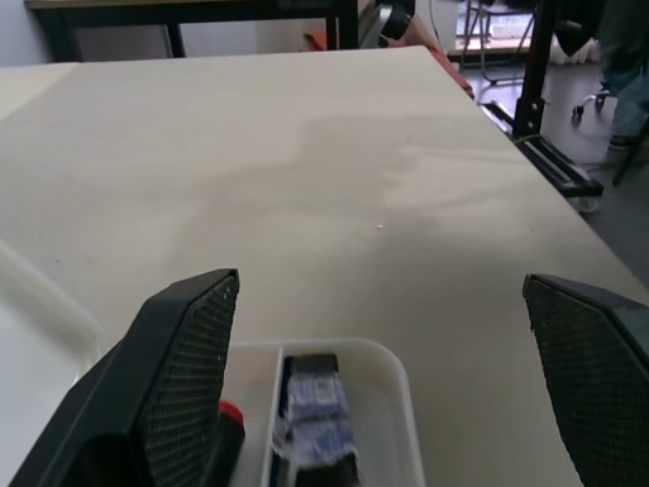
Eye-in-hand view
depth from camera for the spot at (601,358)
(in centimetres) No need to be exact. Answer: 7 centimetres.
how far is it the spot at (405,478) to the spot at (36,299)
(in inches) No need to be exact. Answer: 5 inches.
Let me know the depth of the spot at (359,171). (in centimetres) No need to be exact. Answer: 34 centimetres.
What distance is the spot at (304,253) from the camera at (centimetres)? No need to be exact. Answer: 25 centimetres.
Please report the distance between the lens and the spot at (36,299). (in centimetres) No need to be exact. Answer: 16 centimetres.
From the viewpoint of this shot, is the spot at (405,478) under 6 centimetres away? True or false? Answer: False.
